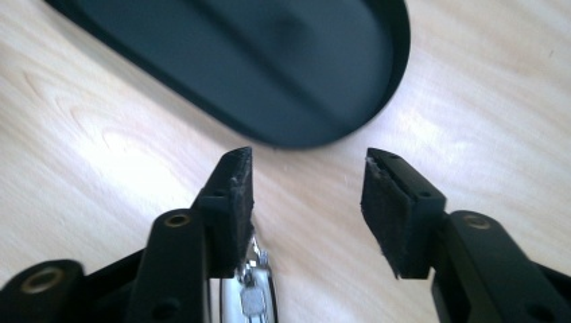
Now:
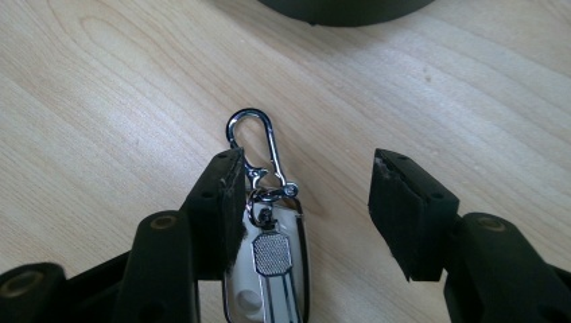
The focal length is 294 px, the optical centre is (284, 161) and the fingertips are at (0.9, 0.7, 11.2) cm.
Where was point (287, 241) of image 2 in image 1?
[262, 292]
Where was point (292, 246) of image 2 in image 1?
[265, 295]
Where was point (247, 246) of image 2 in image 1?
[236, 295]
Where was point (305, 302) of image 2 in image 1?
[274, 322]
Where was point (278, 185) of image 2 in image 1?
[255, 257]
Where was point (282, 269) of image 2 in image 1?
[259, 310]
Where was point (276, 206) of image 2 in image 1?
[255, 270]
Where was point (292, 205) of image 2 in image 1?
[265, 268]
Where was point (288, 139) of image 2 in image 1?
[262, 224]
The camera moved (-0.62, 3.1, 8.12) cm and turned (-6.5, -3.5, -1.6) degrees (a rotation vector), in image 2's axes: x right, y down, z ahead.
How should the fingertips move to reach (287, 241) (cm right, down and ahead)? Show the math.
Same point in image 1: (262, 292)
Lens distortion: small, but the parallax is too slight for a reliable depth
Depth: about 12.5 cm
Right of the camera = (x - centre x) * depth / focal length = (287 - 284) * 12.5 / 294 = 0.1 cm
Down from the camera = (y - centre y) * depth / focal length = (241 - 161) * 12.5 / 294 = 3.4 cm
From the fingertips = (right, down, depth) - fingertips = (0.1, 3.4, 12.5) - (0.9, 0.7, 11.2) = (-0.8, 2.7, 1.3) cm
Would closing now pinch that exact spot? no
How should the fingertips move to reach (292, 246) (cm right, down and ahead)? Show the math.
Same point in image 1: (265, 295)
Lens distortion: small
Without the rotation = (265, 295) rotated by (6.5, 3.5, 1.6) degrees = (280, 256)
Disparity in x = 280 - 292 = -12 px
Pixels from centre = 280 - 284 = -4 px
Depth = (focal length * move right - pixels from centre * move ahead) / disparity = (294 * (-0.62) - (-4) * 8.12) / (-12) = (-182.28 - (-32.48)) / (-12) = -149.8 / (-12) = 12.5 cm
Right of the camera = (x - centre x) * depth / focal length = (292 - 284) * 12.5 / 294 = 0.3 cm
Down from the camera = (y - centre y) * depth / focal length = (246 - 161) * 12.5 / 294 = 3.6 cm
From the fingertips = (right, down, depth) - fingertips = (0.3, 3.6, 12.5) - (0.9, 0.7, 11.2) = (-0.6, 2.9, 1.3) cm
Would closing now pinch that exact spot? no
